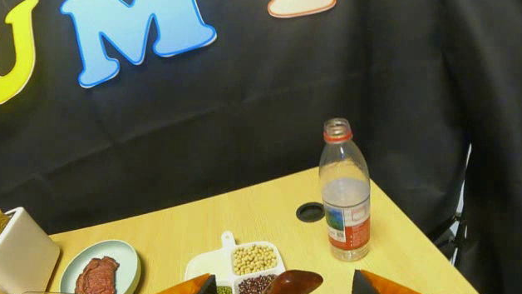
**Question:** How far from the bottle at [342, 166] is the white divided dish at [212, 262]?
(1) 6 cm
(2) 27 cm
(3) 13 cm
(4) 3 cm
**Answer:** 2

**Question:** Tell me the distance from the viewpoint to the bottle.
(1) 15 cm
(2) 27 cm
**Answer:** 2

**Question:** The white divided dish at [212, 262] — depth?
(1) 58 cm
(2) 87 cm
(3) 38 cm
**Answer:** 3

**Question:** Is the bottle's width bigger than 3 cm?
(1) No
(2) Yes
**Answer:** 2

